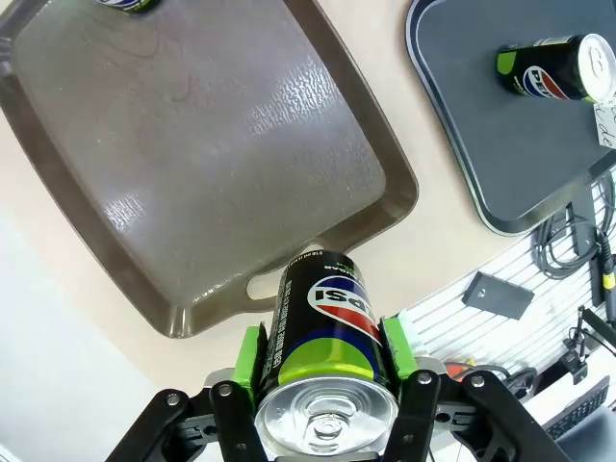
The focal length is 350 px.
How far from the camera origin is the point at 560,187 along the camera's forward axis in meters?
0.329

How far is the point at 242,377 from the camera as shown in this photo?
106 mm

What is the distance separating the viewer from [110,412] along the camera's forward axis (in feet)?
1.350

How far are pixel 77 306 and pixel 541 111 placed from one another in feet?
1.814

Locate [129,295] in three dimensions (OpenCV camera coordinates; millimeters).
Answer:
(-181, 46, 305)

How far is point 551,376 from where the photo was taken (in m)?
0.677

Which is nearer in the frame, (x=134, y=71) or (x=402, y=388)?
(x=402, y=388)

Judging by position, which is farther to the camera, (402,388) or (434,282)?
(434,282)

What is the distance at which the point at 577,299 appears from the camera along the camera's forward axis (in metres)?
0.619

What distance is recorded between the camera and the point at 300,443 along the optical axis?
10.5 cm

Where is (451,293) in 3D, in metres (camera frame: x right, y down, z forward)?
(0.230, 0.074, 0.550)

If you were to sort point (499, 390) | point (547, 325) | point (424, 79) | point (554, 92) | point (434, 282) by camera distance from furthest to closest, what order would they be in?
point (547, 325), point (434, 282), point (424, 79), point (554, 92), point (499, 390)

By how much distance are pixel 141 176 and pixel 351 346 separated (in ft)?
0.853

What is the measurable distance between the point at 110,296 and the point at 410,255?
32.3cm

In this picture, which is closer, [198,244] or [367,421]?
[367,421]

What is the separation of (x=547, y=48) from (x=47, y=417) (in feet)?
2.659

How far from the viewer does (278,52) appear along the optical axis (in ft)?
0.827

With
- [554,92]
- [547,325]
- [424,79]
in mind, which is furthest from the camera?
[547,325]

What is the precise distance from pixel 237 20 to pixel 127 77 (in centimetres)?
10.5

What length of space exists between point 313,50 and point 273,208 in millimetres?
142

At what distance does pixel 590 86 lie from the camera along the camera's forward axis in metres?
0.172

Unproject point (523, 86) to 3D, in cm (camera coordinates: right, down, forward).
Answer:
(18.2, -14.3, 24.4)

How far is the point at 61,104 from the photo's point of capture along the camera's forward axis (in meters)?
0.242
